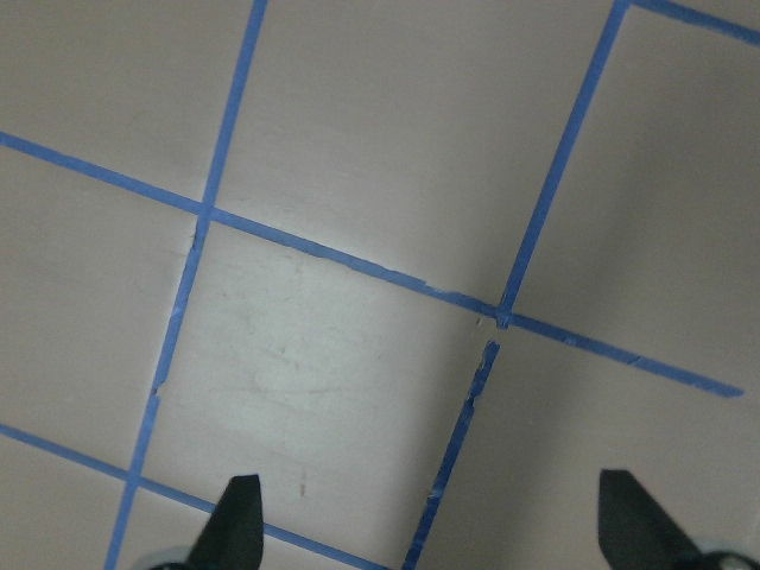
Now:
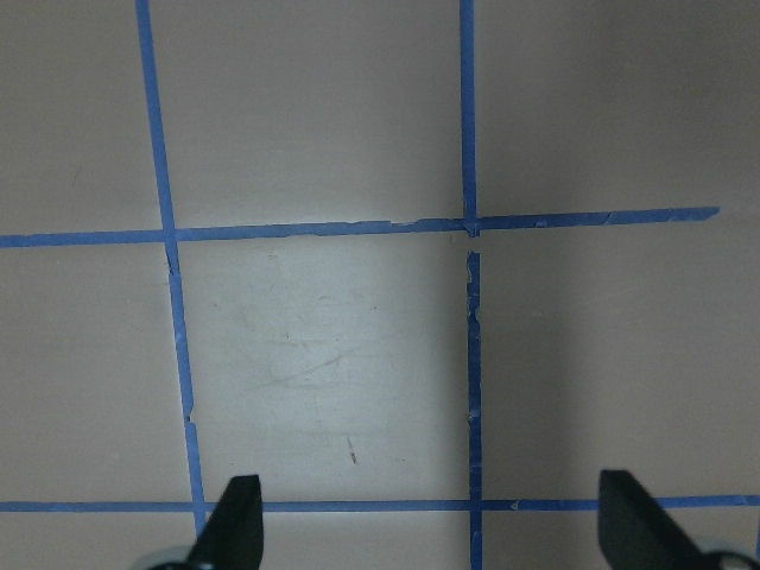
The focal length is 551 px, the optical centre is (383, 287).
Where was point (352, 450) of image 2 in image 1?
[303, 482]
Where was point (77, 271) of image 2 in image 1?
[101, 209]
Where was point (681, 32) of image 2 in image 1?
out of view
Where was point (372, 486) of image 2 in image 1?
[309, 522]
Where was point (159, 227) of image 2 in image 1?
[199, 199]
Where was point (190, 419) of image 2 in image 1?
[157, 392]
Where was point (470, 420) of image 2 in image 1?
[430, 499]
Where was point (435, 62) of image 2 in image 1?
[530, 148]
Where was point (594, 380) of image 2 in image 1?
[560, 505]
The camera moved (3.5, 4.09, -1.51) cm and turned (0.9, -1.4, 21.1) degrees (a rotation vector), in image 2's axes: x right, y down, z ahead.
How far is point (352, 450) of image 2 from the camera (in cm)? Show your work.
Same point in image 1: (303, 482)
Lens distortion: small
Without the rotation = (303, 482) rotated by (-0.9, 1.4, -21.1) degrees = (393, 505)
Disparity in y = 505 - 450 = 55 px
Pixels from centre = 505 - 287 = 218 px
Depth = (focal length · move down - pixels from centre · move ahead) / disparity = (551 · 4.09 - 218 · (-1.51)) / 55 = (2253.59 - (-329.18)) / 55 = 2582.77 / 55 = 47.0 cm
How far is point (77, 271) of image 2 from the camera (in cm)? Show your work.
Same point in image 1: (101, 209)
Lens distortion: small
Without the rotation = (101, 209) rotated by (-0.9, 1.4, -21.1) degrees = (110, 321)
Disparity in y = 321 - 271 = 50 px
Pixels from centre = 321 - 287 = 34 px
Depth = (focal length · move down - pixels from centre · move ahead) / disparity = (551 · 4.09 - 34 · (-1.51)) / 50 = (2253.59 - (-51.34)) / 50 = 2304.93 / 50 = 46.1 cm
